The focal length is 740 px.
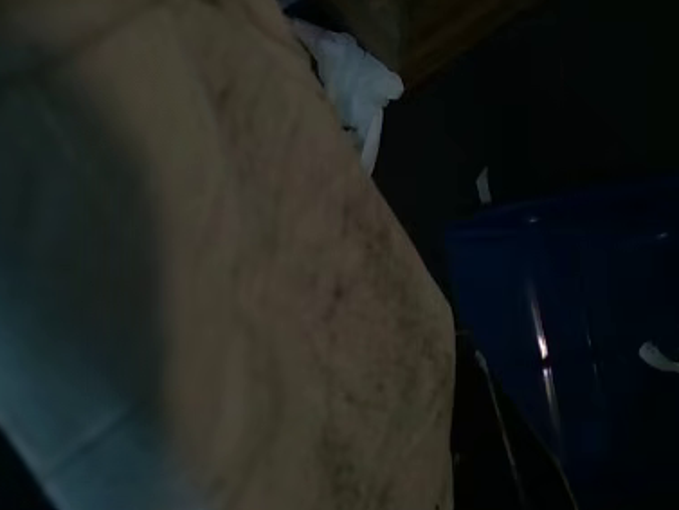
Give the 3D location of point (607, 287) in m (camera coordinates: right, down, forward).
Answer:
(0.224, 0.027, 0.617)

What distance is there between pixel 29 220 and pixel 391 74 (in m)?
0.58

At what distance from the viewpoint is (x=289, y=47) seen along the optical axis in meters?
0.08

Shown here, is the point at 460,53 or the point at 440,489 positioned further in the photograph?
the point at 460,53

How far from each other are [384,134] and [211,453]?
0.61 meters

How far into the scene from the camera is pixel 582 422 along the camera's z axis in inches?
23.36

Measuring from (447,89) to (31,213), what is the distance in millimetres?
619

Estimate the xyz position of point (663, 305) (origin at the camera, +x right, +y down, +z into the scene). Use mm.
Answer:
(266, 42, 609)

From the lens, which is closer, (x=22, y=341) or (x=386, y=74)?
(x=22, y=341)

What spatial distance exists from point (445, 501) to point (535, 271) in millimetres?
577

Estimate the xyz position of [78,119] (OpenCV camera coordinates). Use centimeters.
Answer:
(-3.0, -1.5, 8.1)

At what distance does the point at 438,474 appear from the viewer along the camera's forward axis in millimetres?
69

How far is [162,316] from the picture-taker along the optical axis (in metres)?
0.07

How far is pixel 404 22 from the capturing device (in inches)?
21.77

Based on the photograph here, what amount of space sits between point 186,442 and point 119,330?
0.041 feet

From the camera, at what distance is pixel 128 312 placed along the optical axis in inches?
2.90

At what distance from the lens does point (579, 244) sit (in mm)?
626

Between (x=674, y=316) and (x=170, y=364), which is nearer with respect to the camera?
(x=170, y=364)

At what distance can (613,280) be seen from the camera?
0.62m

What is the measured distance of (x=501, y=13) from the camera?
65.2 cm
